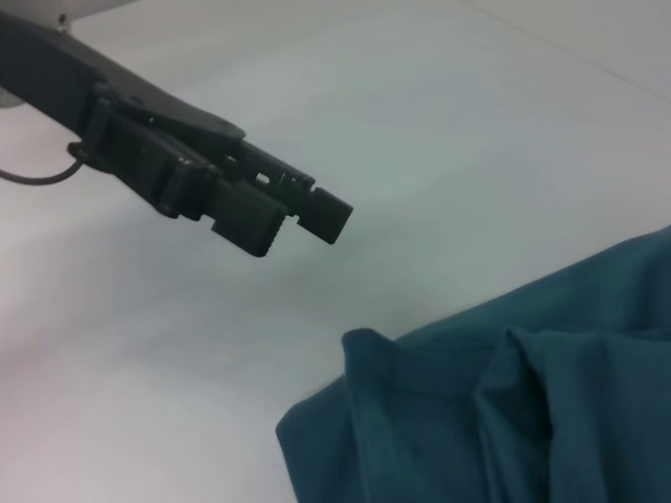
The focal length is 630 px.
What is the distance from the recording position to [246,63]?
0.552 m

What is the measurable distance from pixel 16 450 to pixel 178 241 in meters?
0.145

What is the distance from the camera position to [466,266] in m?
0.346

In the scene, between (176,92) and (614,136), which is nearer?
(614,136)

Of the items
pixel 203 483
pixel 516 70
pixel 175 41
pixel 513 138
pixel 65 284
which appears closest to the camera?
pixel 203 483

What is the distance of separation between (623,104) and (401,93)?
0.156 meters

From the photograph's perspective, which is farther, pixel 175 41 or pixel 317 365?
pixel 175 41

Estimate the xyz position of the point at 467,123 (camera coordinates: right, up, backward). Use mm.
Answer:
(88, 92, -445)

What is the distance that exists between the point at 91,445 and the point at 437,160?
0.263 meters

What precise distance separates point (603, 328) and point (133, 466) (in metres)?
0.222

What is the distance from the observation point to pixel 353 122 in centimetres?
46.3

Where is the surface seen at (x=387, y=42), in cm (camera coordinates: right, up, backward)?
(3.9, 18.2, -55.0)

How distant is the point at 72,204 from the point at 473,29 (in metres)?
0.353

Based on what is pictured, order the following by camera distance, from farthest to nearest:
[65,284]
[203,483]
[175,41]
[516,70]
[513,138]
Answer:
[175,41] → [516,70] → [513,138] → [65,284] → [203,483]

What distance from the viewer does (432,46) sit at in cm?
53.3

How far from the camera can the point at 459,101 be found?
1.533 feet

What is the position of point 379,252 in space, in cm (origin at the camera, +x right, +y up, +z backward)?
(2.1, 0.1, -36.1)

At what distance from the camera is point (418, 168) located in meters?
0.413

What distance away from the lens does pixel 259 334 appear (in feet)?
1.080

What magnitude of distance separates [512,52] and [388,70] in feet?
0.324

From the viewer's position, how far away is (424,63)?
51.5cm

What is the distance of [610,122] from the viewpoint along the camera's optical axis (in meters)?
0.426

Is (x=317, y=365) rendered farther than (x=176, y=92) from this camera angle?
No
